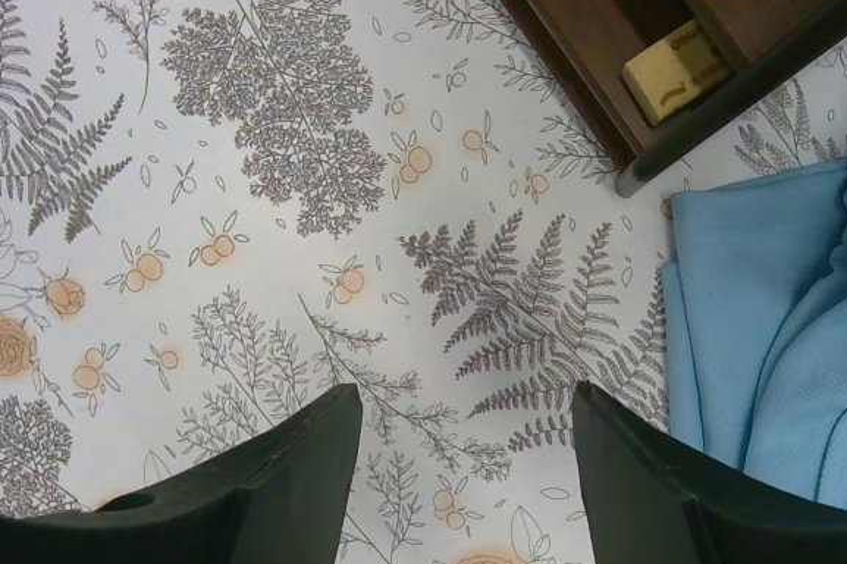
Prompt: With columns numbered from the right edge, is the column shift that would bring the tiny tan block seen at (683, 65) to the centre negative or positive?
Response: positive

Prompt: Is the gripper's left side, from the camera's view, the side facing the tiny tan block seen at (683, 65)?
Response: no

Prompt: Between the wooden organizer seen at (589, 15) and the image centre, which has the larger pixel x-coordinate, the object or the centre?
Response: the object

